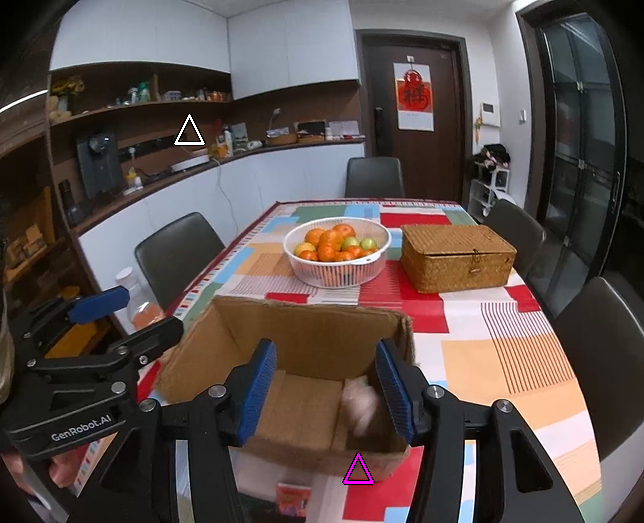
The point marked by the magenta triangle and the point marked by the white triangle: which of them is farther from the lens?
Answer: The point marked by the white triangle.
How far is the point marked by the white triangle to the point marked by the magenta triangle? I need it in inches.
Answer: ~87.2 in.
